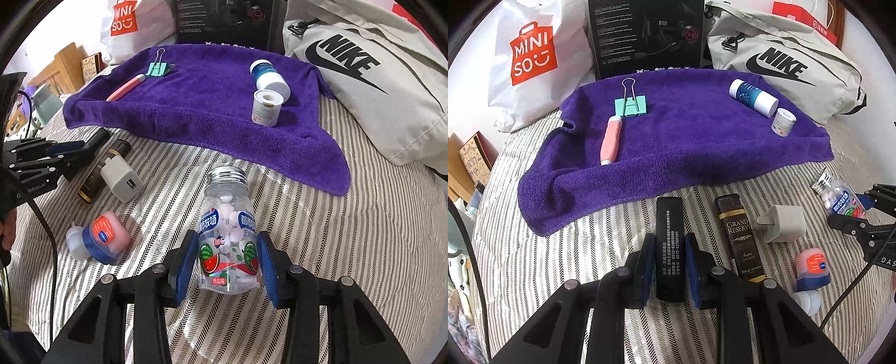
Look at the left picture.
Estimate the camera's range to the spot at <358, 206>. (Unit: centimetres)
13.2
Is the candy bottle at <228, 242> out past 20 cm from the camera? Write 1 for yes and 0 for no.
0
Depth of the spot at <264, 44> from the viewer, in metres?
0.264
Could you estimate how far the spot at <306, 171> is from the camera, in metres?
0.134
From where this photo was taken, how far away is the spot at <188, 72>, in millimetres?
245
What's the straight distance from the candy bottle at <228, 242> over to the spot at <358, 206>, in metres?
0.136
